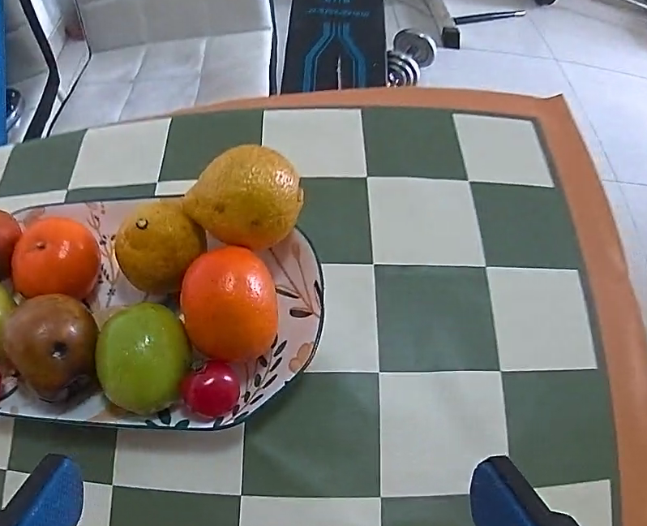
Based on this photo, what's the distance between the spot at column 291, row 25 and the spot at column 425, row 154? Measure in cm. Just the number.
120.2
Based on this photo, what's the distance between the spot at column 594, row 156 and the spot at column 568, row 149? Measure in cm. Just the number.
119.8
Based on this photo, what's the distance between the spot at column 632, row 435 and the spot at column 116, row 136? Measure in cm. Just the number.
45.9
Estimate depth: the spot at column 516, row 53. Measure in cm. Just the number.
161.9
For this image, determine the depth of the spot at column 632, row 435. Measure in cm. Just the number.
27.3
